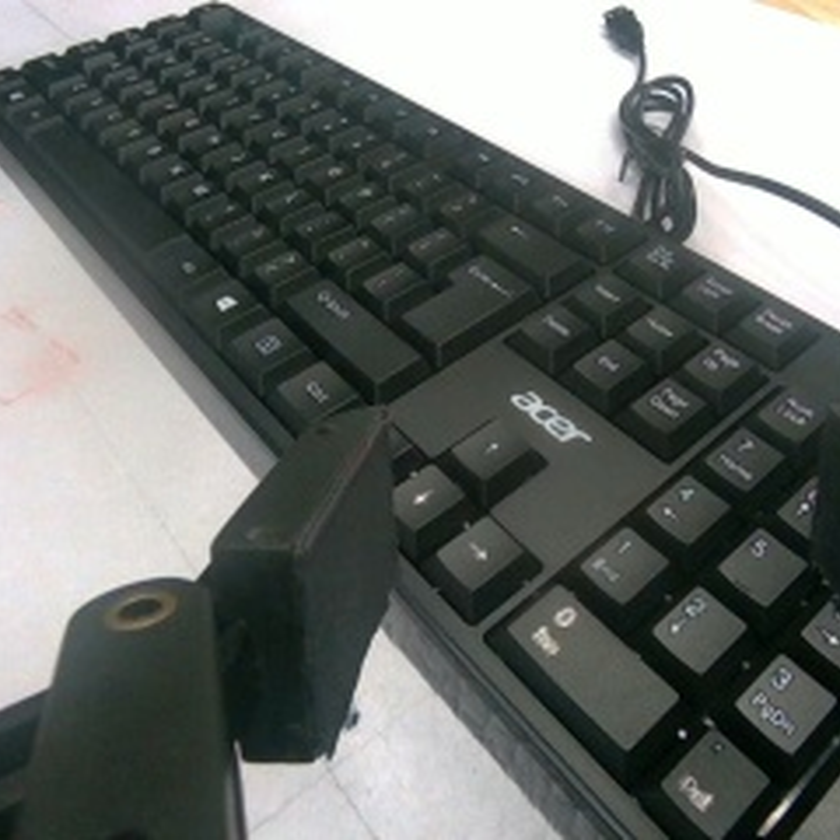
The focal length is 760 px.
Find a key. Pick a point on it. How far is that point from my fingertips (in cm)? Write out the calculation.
Where the fingertips would meet: pixel (598, 463), depth ~ 11.2 cm
Key: pixel (579, 666), depth ~ 13.8 cm
Ahead = object depth - fingertip depth = 13.8 - 11.2 = 2.6 cm
Right of the fingertips ~ -0.1 cm
Down from the fingertips ~ 3.9 cm
Total distance = sqrt(ahead**2 + right**2 + down**2) = sqrt(2.6**2 + (-0.1)**2 + 3.9**2) = 4.7 cm
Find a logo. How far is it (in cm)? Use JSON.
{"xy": [558, 425], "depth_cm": 18.1}
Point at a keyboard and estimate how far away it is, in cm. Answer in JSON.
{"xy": [365, 264], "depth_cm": 21.8}
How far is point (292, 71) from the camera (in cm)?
31.2
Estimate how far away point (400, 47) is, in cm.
38.1
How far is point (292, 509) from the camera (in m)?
0.075
